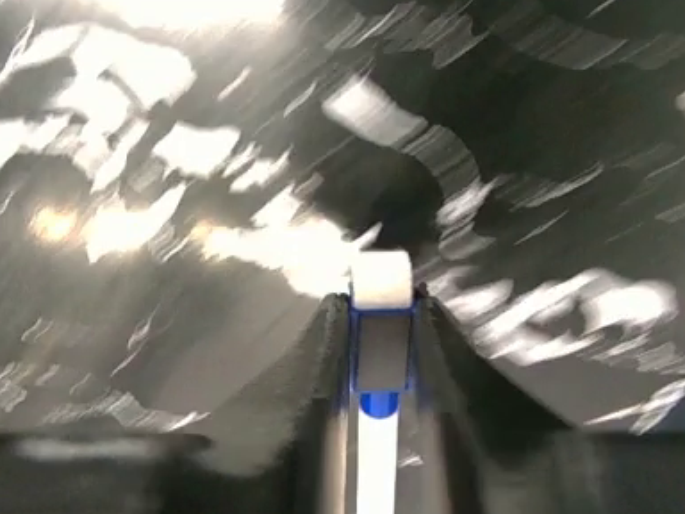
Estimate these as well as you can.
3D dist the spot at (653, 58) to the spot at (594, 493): 12 cm
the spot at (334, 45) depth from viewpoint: 14 cm
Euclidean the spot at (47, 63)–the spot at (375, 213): 8 cm
